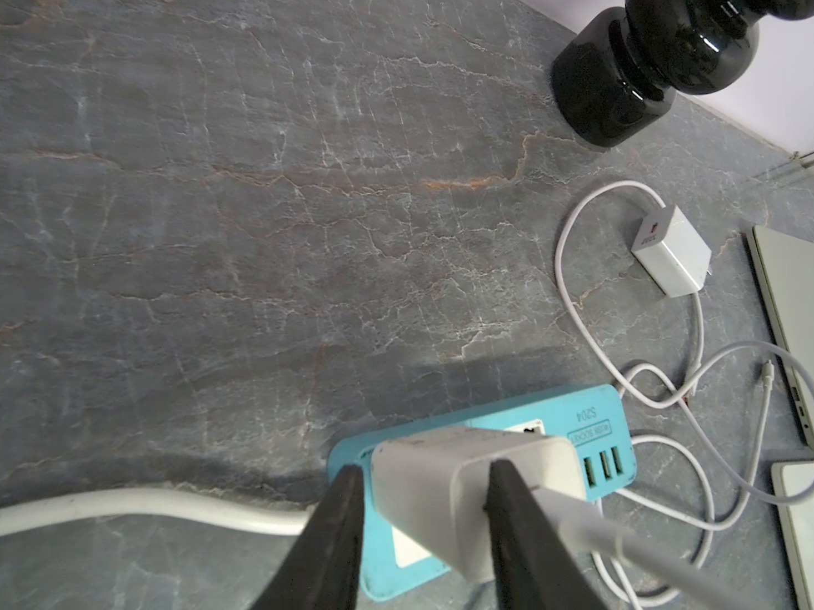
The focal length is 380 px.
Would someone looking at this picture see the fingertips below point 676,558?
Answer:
no
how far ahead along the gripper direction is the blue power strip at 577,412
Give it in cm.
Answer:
8.1cm
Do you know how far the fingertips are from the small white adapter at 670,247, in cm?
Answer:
28.0cm
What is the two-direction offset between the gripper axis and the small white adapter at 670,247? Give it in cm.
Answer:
right: 19.3cm and down: 2.5cm
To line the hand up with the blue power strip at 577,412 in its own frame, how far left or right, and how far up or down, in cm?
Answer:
right: 8.4cm and down: 6.1cm
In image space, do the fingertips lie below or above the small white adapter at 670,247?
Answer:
below
